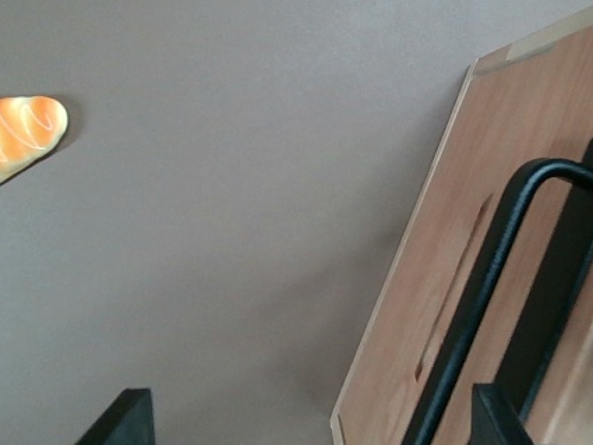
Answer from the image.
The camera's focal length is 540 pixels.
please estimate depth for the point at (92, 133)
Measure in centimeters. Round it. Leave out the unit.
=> 43
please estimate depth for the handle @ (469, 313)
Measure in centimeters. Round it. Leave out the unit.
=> 18
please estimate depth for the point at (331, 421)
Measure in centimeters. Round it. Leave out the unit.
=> 46
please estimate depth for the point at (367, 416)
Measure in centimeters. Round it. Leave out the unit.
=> 37
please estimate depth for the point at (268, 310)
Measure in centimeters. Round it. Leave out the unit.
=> 45
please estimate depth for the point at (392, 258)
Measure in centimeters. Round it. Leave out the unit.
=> 44
